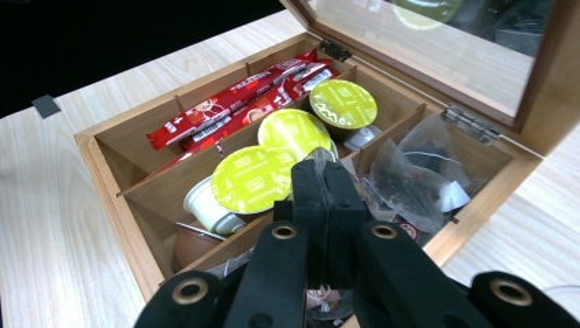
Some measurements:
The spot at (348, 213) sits 3.1 inches from the camera.
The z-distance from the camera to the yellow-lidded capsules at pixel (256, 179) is 6.9 inches.
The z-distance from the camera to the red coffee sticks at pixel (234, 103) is 9.1 inches.
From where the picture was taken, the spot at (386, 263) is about 2.4 inches away.
